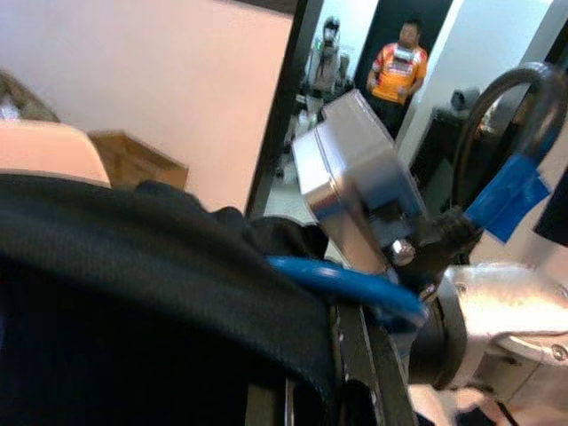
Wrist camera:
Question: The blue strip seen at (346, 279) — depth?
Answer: 0.079 meters

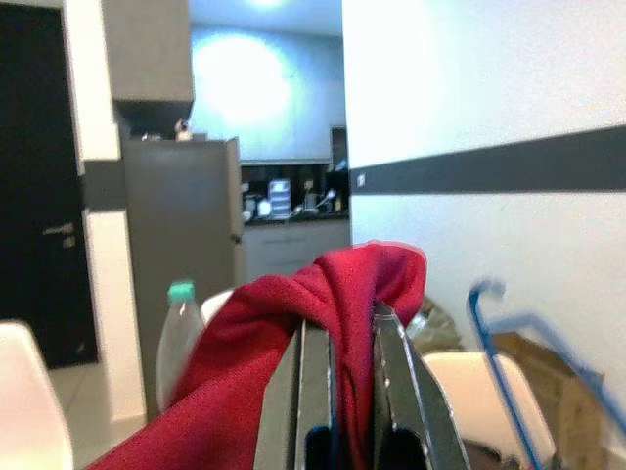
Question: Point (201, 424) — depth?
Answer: 0.093 meters

